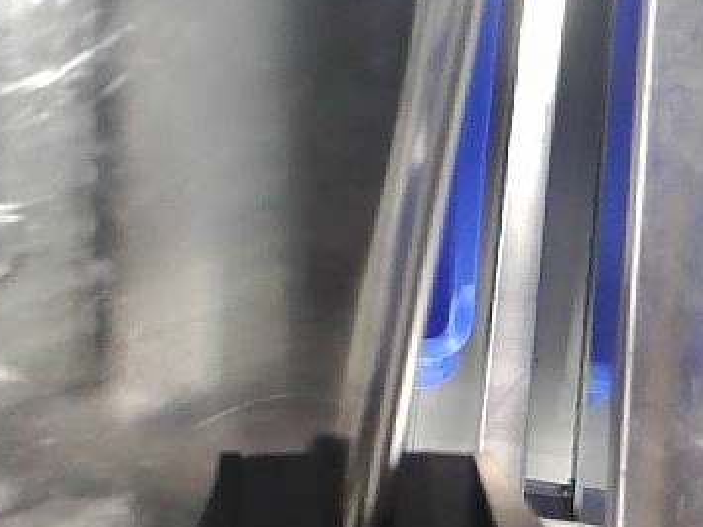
I need to know if the spot at (69, 22) is closer than 100 mm to the camera.
no

What's the distance from my viewpoint to the spot at (136, 366) (millimeters)?
227 mm

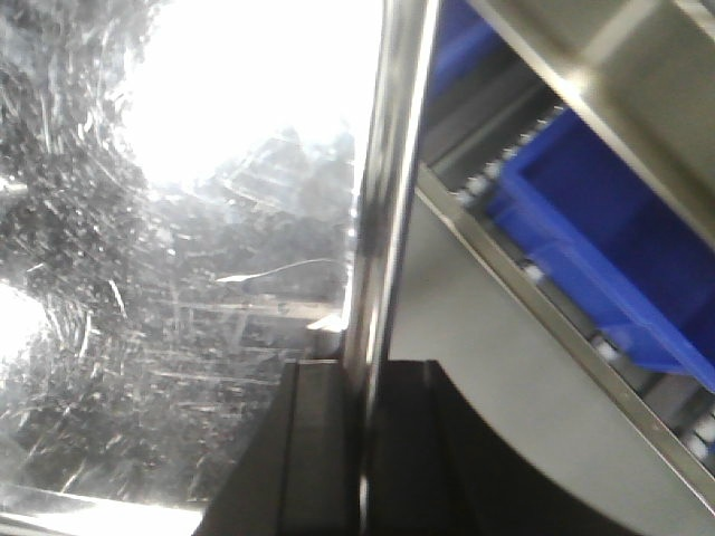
I need to know if the spot at (276, 105) is closer than 61 mm to the camera.
no

What's the distance from my viewpoint to the spot at (447, 474) (millimeters)?
74 mm

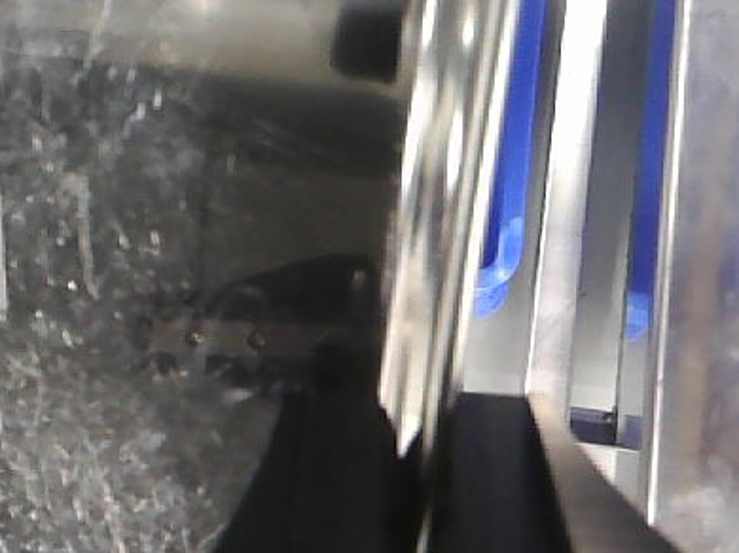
I need to know if the spot at (402, 17) is closer than 300 mm to the camera.
yes

What's the distance from my viewpoint to the spot at (268, 472) (millimeters)?
94 mm

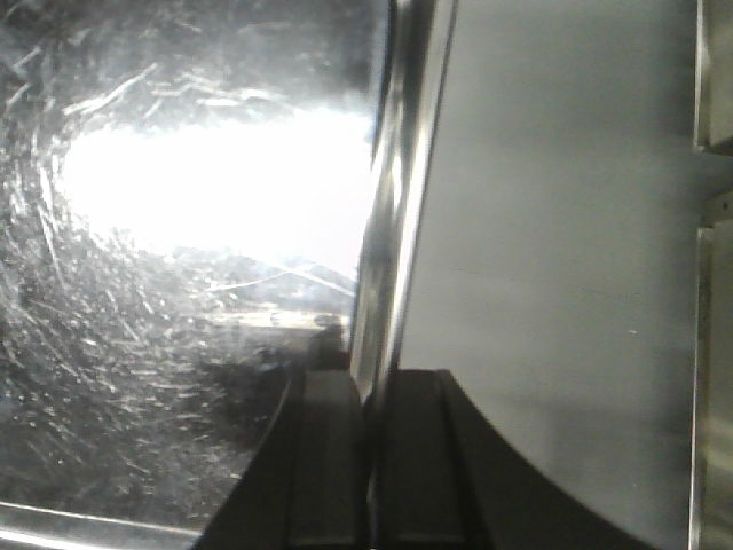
I need to know if the spot at (632, 383) is closer than 610 mm to the camera.
no

What's the distance from my viewpoint to the spot at (670, 262) (millimeters)?
966 mm

